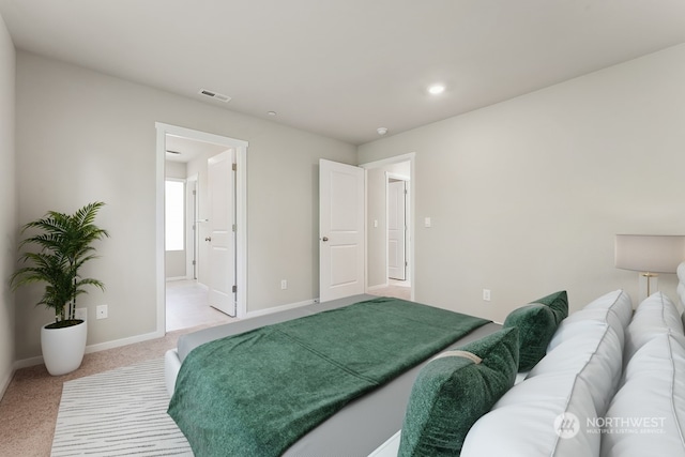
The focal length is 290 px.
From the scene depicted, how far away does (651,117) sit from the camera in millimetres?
2342

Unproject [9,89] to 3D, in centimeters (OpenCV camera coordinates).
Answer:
(-240, -100, 211)

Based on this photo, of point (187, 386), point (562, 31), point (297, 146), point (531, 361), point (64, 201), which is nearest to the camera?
point (531, 361)

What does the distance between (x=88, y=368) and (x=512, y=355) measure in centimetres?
299

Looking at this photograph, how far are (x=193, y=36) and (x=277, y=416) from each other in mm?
2506

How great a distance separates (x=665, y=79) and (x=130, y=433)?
4371mm

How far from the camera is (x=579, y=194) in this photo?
2.71 meters

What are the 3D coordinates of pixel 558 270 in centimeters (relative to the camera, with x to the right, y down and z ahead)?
(207, 40, 282)

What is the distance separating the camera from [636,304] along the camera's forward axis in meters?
2.45

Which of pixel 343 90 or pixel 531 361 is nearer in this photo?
pixel 531 361

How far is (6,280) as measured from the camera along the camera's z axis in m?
2.07

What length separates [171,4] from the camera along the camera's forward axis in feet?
6.07

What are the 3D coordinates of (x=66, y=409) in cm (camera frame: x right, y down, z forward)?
(-169, 111, 180)

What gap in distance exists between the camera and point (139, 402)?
187 cm

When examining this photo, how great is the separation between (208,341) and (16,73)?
271cm

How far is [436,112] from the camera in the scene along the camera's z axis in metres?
3.51

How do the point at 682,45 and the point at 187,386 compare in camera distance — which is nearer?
the point at 187,386

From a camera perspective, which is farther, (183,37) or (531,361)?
(183,37)

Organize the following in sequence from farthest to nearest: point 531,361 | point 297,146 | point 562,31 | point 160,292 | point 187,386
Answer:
point 297,146, point 160,292, point 562,31, point 187,386, point 531,361

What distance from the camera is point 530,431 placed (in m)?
0.50

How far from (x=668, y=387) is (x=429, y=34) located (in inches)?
90.5

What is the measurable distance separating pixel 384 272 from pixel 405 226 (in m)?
1.40

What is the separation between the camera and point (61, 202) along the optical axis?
249 centimetres
